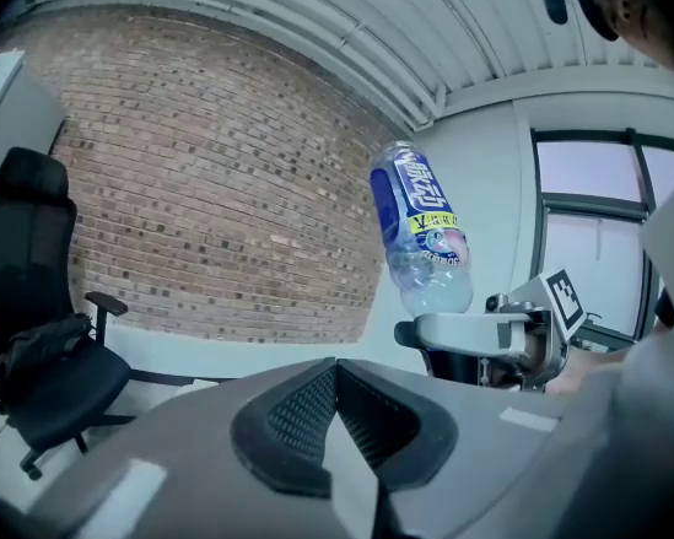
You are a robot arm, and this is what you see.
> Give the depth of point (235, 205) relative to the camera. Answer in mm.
It's 964 mm away.
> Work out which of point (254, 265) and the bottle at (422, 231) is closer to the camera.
the bottle at (422, 231)
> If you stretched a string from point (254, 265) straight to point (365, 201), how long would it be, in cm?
Roughly 100.5 cm in a straight line.
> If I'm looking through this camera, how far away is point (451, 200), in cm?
The camera is 131.0 cm from point (451, 200).
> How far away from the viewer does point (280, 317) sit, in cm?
The depth is 125.2 cm.
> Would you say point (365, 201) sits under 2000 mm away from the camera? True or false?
true
